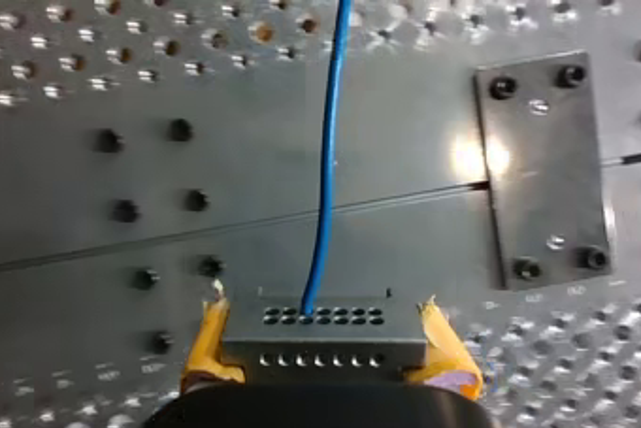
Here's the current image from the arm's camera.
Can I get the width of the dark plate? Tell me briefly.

The dark plate is roughly 5.1 cm across.

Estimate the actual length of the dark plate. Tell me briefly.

End to end, the dark plate spans about 10.0 cm.

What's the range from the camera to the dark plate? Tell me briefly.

The range from the camera to the dark plate is 25.2 cm.

